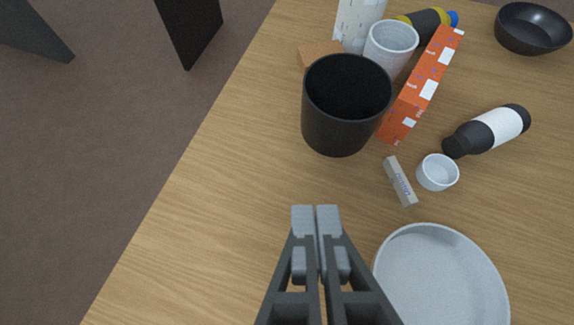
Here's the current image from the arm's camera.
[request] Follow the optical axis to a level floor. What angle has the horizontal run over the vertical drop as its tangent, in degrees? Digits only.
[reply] 26
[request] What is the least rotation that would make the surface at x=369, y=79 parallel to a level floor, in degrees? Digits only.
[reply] 89
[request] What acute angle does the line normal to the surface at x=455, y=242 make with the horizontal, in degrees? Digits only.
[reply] 10
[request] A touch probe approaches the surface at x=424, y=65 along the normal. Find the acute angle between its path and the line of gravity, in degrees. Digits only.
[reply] 0
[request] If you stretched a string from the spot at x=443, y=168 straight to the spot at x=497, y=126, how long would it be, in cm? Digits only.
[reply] 7.7
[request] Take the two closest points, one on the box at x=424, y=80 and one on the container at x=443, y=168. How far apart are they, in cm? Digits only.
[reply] 3.4
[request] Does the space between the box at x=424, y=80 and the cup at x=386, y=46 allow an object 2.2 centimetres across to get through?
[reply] no
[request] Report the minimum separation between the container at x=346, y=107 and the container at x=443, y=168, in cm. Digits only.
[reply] 6.8
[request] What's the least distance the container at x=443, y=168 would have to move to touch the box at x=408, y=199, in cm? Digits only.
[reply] 2.2
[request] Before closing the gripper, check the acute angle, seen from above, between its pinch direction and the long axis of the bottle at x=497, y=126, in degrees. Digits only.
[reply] 25
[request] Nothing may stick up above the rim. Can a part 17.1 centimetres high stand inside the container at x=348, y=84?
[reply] no
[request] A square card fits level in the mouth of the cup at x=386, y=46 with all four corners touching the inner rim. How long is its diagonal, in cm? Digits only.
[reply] 5.9
